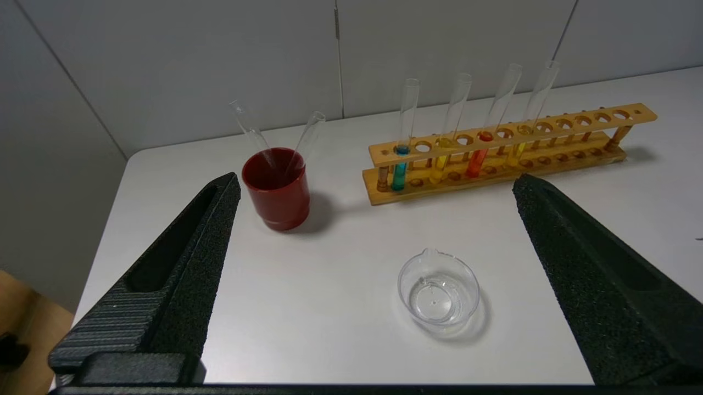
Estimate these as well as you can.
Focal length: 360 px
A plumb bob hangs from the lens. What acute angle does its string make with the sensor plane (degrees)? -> About 50 degrees.
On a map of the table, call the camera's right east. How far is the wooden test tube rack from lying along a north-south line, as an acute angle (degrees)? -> About 82 degrees.
